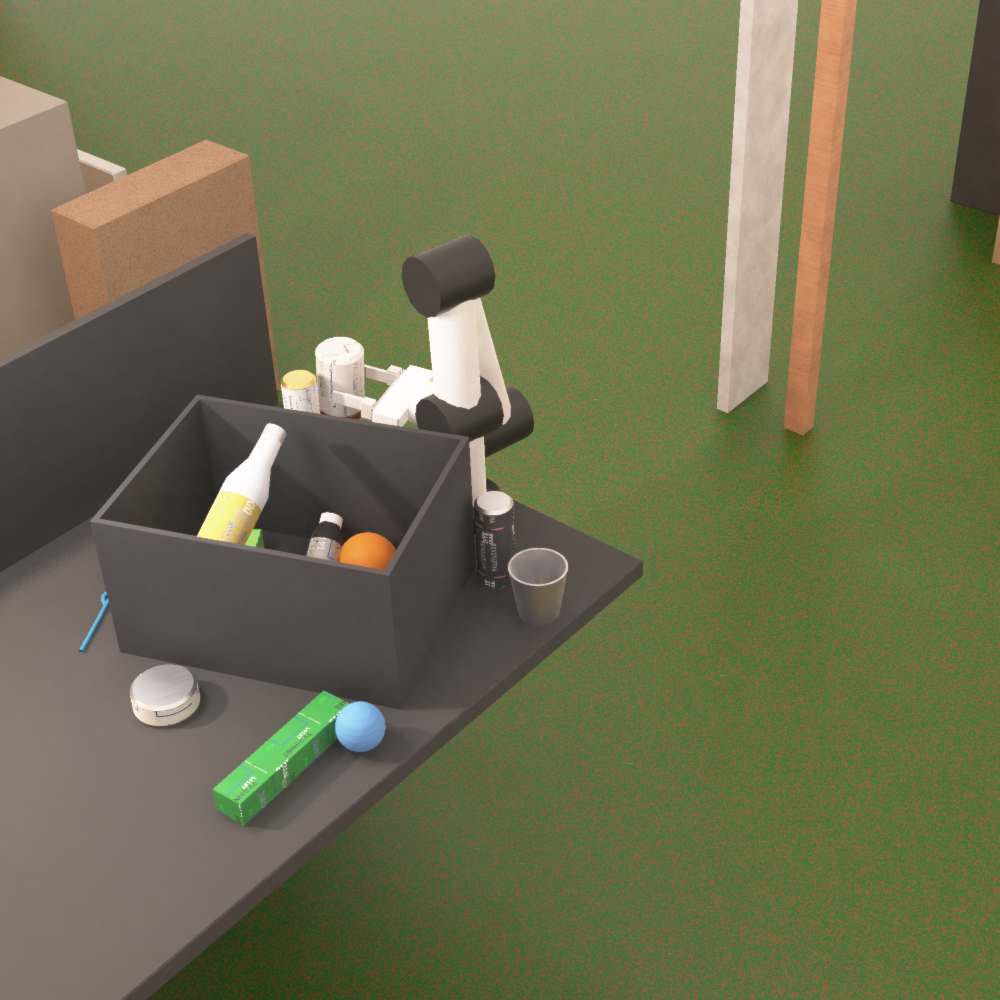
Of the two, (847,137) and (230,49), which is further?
(230,49)

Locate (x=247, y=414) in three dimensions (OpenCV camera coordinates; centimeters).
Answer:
(-34.8, -11.8, 222.1)

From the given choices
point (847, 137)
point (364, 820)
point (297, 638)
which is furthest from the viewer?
point (847, 137)

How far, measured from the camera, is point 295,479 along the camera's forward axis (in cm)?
226.5

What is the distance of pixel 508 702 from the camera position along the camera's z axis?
9.836 ft

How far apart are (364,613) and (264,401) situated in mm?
805

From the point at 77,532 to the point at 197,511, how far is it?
208mm

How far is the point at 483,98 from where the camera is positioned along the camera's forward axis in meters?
5.262

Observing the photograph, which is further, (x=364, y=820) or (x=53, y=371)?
(x=364, y=820)

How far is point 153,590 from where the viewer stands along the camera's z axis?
6.732ft

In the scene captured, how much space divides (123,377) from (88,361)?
76 mm

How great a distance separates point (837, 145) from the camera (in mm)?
3254

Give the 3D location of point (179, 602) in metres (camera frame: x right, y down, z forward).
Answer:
(-0.408, 0.131, 2.050)

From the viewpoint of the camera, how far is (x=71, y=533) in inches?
92.79

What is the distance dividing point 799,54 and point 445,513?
3.877 metres

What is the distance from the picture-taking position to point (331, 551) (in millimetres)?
2178

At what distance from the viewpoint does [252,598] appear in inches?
78.89
